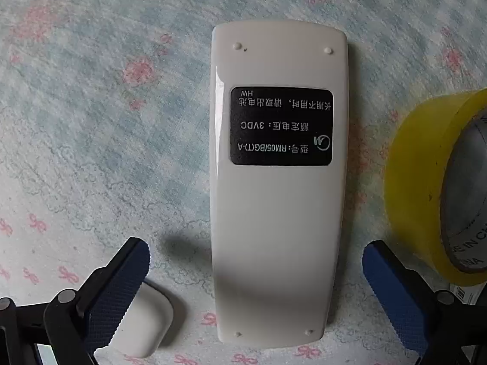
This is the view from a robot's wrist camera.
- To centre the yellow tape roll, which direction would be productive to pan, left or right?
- Right
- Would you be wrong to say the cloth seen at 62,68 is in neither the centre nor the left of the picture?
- Yes
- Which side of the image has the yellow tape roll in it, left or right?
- Right
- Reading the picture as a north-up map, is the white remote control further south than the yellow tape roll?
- No
